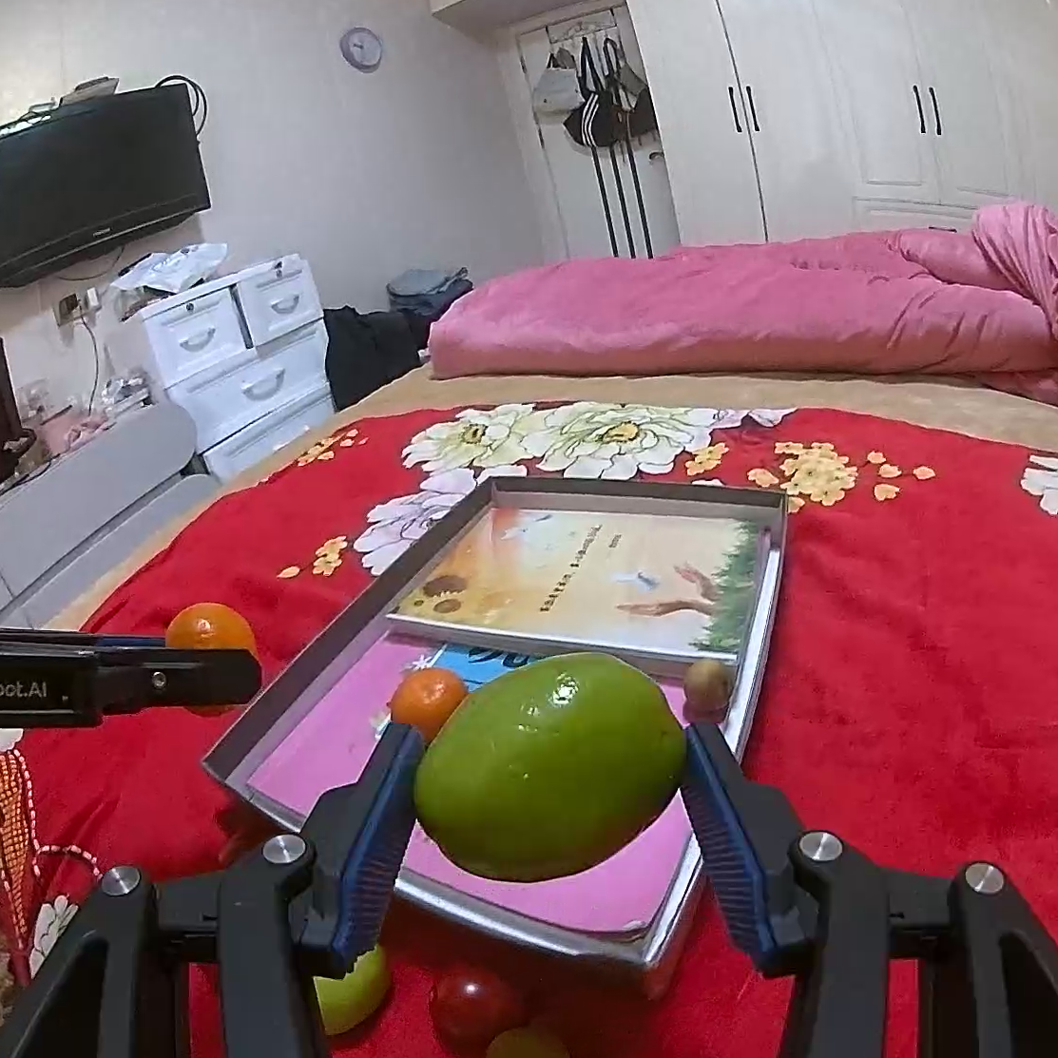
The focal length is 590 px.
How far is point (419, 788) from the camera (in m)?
0.103
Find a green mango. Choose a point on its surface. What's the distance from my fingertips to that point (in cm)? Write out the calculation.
Where the fingertips would meet: at (559, 743), depth ≈ 12.9 cm
Green mango: at (549, 761), depth ≈ 9.7 cm
Forward = object depth - fingertip depth = 9.7 - 12.9 = -3.2 cm
Right of the fingertips ≈ -0.2 cm
Down from the fingertips ≈ -0.6 cm
Straight-line distance = √(forward² + right² + down²) = √((-3.2)² + (-0.2)² + (-0.6)²) = 3.3 cm
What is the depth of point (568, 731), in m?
0.099
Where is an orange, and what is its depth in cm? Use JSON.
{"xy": [207, 631], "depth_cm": 18.1}
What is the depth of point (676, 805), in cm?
22.0
